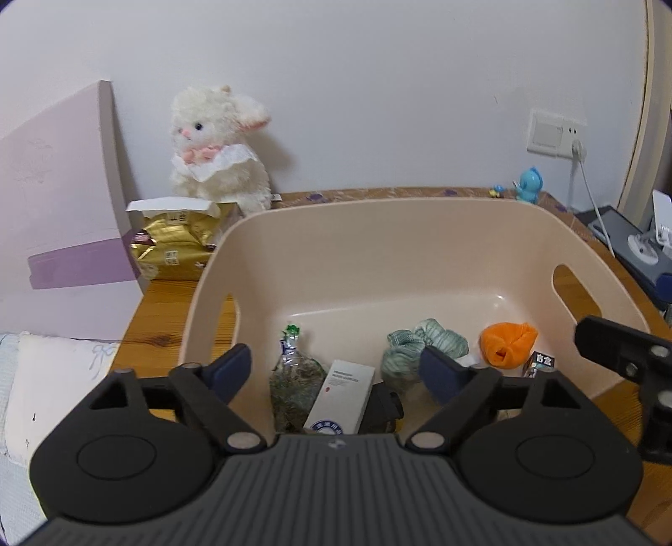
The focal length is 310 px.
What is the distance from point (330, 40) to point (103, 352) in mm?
778

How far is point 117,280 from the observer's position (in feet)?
1.65

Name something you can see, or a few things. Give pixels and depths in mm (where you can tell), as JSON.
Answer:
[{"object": "green rolled cloth", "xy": [402, 358], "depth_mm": 232}, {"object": "white plush lamb", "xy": [221, 156], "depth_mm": 376}, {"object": "small printed box", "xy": [542, 363]}, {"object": "orange cloth", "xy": [508, 342], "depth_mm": 247}, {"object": "white box", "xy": [342, 395], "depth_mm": 192}, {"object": "beige plastic basket", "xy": [403, 235], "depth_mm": 275}]

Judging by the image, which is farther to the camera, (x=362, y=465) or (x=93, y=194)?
(x=93, y=194)

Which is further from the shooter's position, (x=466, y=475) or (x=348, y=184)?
(x=348, y=184)

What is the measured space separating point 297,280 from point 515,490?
0.27 meters

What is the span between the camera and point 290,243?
269 mm

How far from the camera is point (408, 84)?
438 mm

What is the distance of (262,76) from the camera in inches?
16.34

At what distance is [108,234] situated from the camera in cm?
45.2

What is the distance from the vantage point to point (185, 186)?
0.40 metres

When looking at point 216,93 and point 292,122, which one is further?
point 292,122

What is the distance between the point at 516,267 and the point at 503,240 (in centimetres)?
3.4

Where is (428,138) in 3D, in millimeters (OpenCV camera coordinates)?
(160, -237, 499)

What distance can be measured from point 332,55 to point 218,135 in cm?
21.8

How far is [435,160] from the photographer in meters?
0.53

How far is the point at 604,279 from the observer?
17.9cm

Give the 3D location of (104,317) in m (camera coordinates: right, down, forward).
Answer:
(-0.513, 0.096, 0.547)
